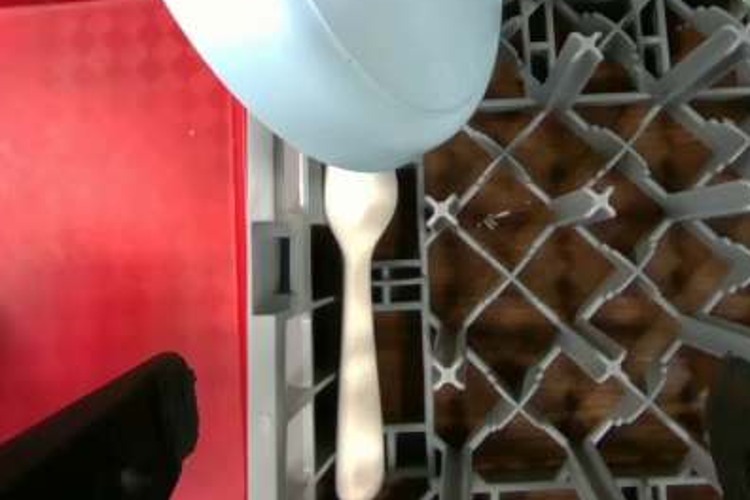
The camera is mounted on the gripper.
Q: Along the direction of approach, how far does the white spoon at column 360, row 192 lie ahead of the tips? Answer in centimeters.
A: 15 cm
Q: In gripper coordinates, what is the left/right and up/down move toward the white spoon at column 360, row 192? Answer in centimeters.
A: 4 cm to the left / 4 cm down
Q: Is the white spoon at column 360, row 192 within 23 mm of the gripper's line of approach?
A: No
